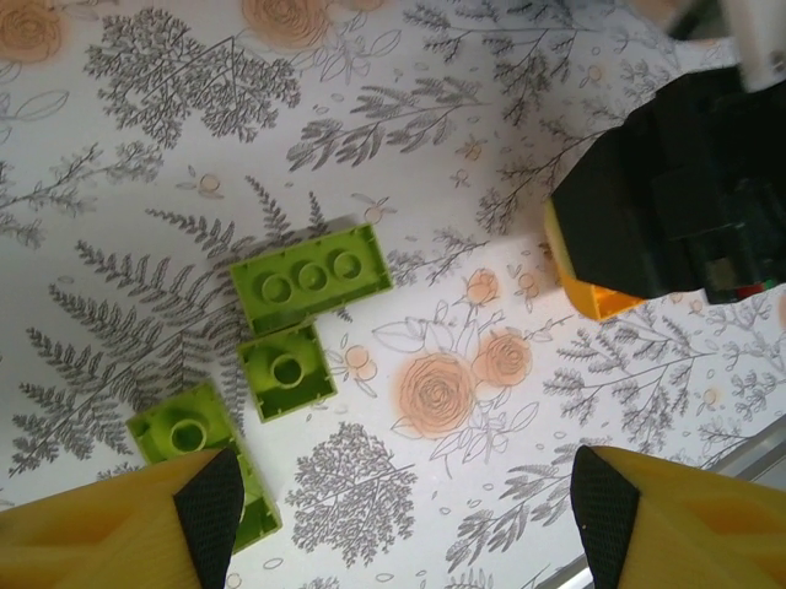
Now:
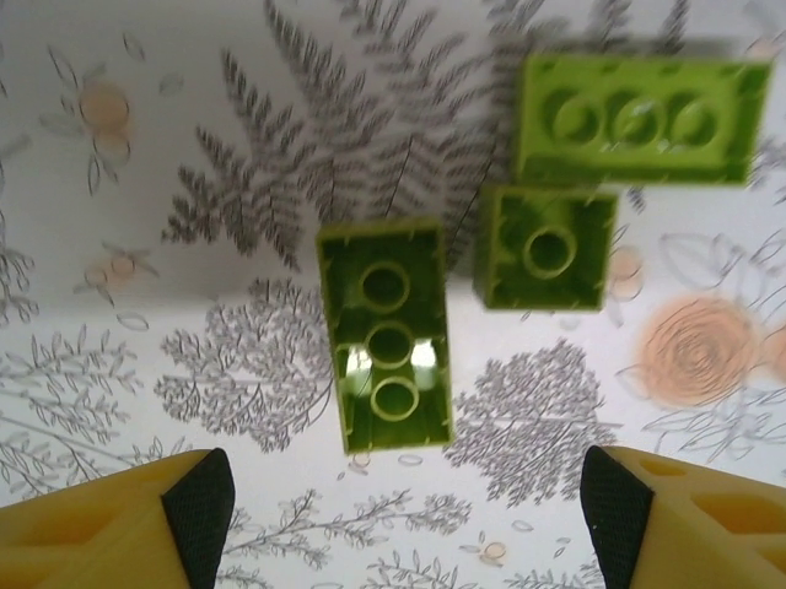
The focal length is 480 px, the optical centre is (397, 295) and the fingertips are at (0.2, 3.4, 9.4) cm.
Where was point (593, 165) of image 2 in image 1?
[300, 308]
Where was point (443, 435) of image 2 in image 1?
[272, 523]
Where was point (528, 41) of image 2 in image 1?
[233, 254]
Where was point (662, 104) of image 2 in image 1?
[323, 261]
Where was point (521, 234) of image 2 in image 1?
[266, 367]
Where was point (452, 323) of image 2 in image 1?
[259, 443]
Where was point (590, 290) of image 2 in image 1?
[324, 383]
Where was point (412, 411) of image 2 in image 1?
[243, 516]
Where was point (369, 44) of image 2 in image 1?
[131, 291]
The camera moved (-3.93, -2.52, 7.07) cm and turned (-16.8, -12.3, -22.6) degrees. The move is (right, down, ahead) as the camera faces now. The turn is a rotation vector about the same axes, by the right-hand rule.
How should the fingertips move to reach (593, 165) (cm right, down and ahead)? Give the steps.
Match in image 1: (300, 308)
Lens distortion: small
Without the rotation = (300, 308) rotated by (16.8, 12.3, 22.6) degrees = (431, 149)
Shift in x = 431 − 593 = -162 px
Pixels from centre = 431 − 397 = 34 px
Depth = (focal length × move right − pixels from centre × move ahead) ÷ shift = (480 × (-3.93) − 34 × 7.07) ÷ (-162) = (-1886.4 − 240.38) ÷ (-162) = -2126.78 ÷ (-162) = 13.1 cm
Right of the camera = (x − centre x) × depth ÷ focal length = (593 − 397) × 13.1 ÷ 480 = 5.3 cm
Down from the camera = (y − centre y) × depth ÷ focal length = (165 − 295) × 13.1 ÷ 480 = -3.5 cm
From the fingertips = (right, down, depth) − fingertips = (5.3, -3.5, 13.1) − (0.2, 3.4, 9.4) = (5.1, -6.9, 3.7) cm
Between the fingers? no
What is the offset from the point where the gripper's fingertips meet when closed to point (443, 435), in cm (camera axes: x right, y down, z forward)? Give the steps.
Match in image 1: (272, 523)
Lens distortion: small
Without the rotation = (272, 523) rotated by (16.8, 12.3, 22.6) degrees = (338, 327)
Shift in y = 327 − 435 = -108 px
Pixels from centre = 327 − 295 = 32 px
Depth = (focal length × move down − pixels from centre × move ahead) ÷ shift = (480 × (-2.52) − 32 × 7.07) ÷ (-108) = (-1209.6 − 226.24) ÷ (-108) = -1435.84 ÷ (-108) = 13.3 cm
Right of the camera = (x − centre x) × depth ÷ focal length = (443 − 397) × 13.3 ÷ 480 = 1.3 cm
Down from the camera = (y − centre y) × depth ÷ focal length = (435 − 295) × 13.3 ÷ 480 = 3.9 cm
From the fingertips = (right, down, depth) − fingertips = (1.3, 3.9, 13.3) − (0.2, 3.4, 9.4) = (1.1, 0.5, 3.9) cm
Between the fingers? no
